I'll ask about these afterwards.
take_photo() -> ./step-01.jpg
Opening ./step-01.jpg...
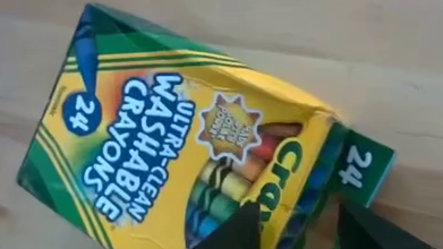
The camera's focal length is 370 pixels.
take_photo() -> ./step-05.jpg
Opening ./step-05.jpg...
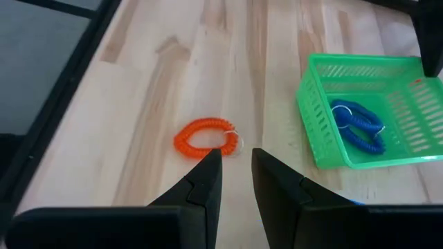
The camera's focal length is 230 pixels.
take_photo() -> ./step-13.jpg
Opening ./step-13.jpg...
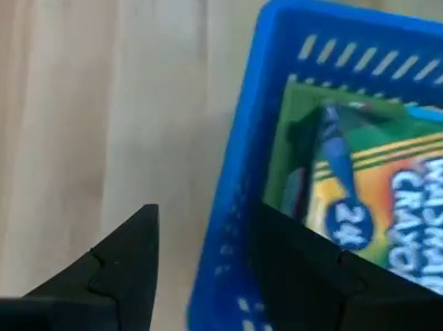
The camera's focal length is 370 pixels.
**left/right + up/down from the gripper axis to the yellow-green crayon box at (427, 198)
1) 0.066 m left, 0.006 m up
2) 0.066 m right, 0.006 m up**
2)

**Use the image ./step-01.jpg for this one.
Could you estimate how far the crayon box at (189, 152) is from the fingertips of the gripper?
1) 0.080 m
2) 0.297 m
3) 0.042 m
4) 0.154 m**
3)

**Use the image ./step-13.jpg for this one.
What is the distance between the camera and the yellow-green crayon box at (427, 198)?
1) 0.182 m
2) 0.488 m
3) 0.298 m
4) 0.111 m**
4)

